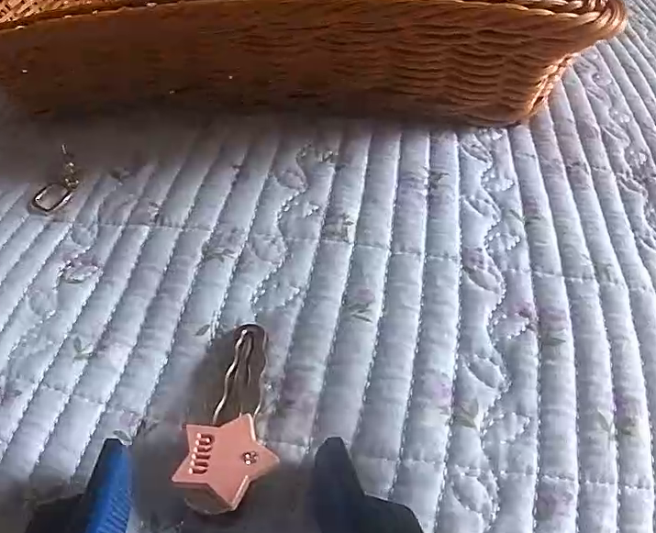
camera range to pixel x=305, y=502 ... 5 inches
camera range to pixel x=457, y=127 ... 9 inches
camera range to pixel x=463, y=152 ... 8 inches
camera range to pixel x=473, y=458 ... 5 inches
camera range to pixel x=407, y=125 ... 9 inches
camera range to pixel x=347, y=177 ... 8 inches
